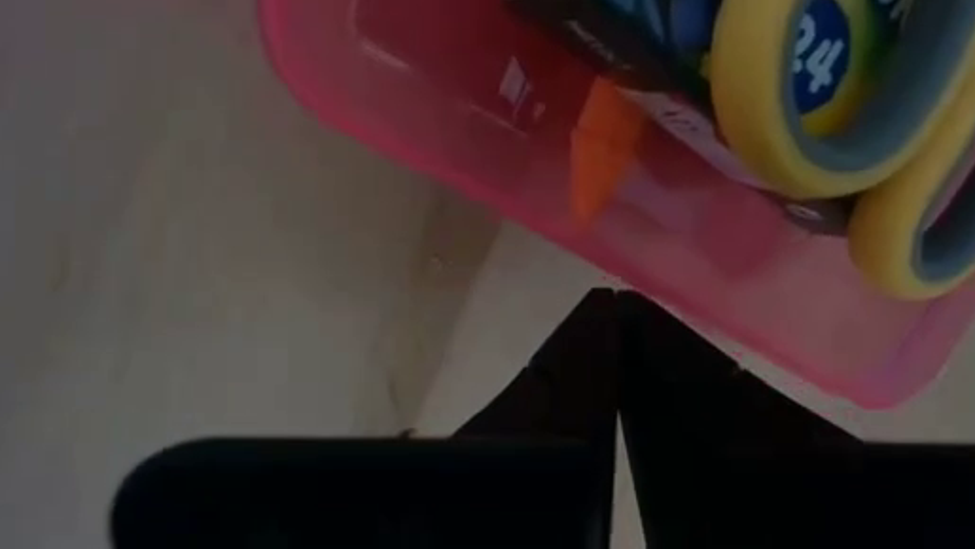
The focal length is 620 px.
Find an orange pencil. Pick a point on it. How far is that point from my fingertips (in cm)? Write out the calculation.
Where the fingertips would meet: pixel (621, 321), depth ≈ 11.0 cm
Orange pencil: pixel (599, 169), depth ≈ 12.1 cm
Ahead = object depth - fingertip depth = 12.1 - 11.0 = 1.1 cm
Right of the fingertips ≈ -0.3 cm
Down from the fingertips ≈ -2.8 cm
Total distance = √(ahead² + right² + down²) = √(1.1² + (-0.3)² + (-2.8)²) = 3.0 cm
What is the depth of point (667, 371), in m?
0.073
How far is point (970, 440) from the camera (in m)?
0.194
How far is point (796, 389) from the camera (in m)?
0.159
